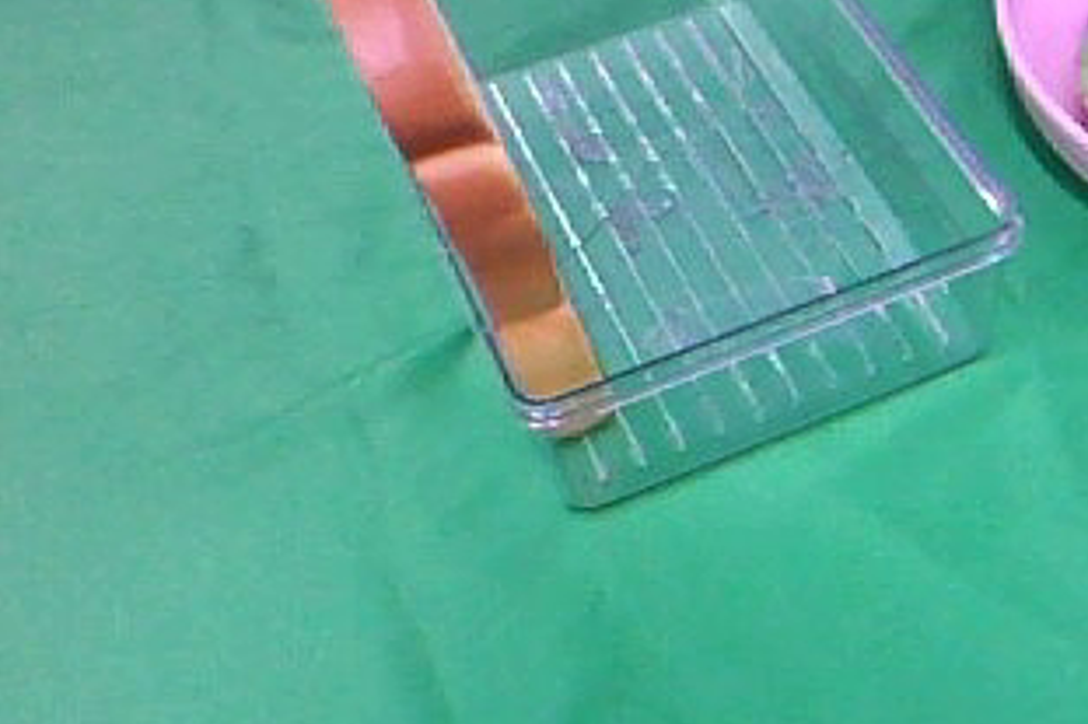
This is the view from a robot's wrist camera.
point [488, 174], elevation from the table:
92 mm
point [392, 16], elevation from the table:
126 mm
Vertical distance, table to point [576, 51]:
0 mm
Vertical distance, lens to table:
353 mm
